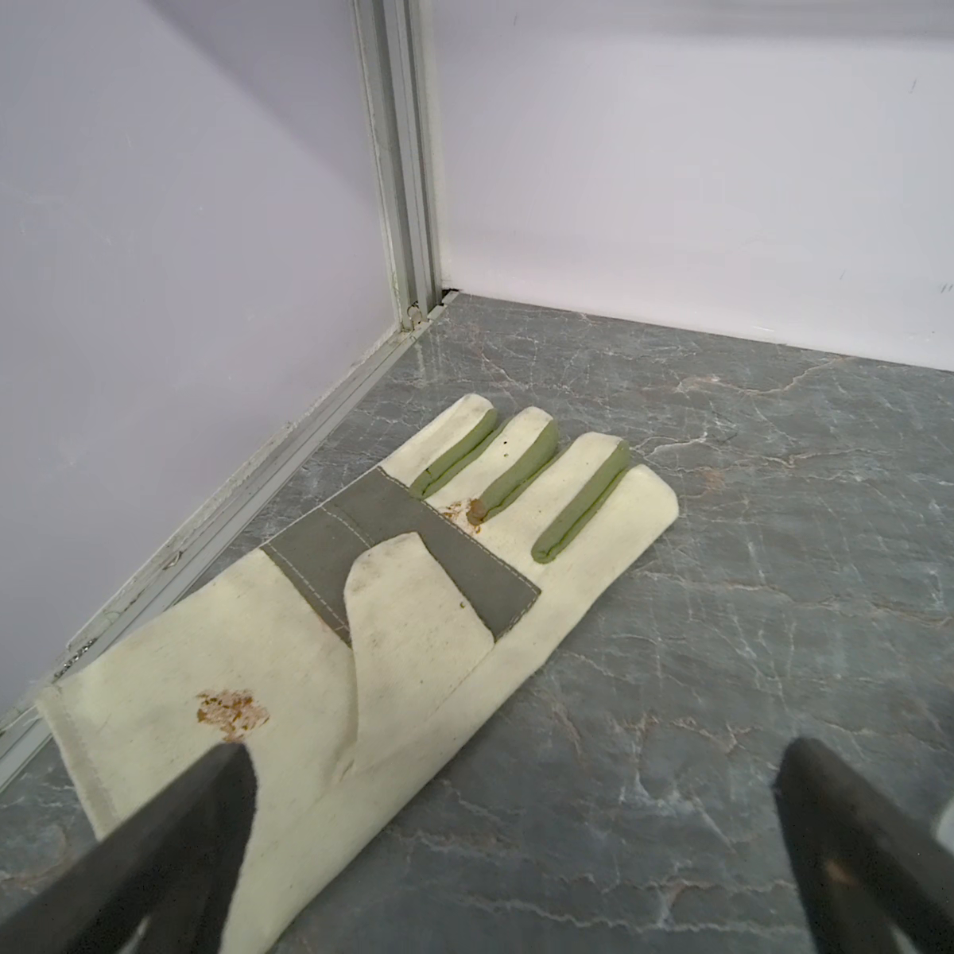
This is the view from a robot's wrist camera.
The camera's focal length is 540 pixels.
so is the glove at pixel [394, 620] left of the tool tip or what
yes
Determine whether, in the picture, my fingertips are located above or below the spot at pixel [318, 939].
above
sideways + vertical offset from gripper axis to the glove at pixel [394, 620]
left: 45mm, down: 65mm
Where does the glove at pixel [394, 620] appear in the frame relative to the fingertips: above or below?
above
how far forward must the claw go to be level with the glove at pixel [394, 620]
110mm
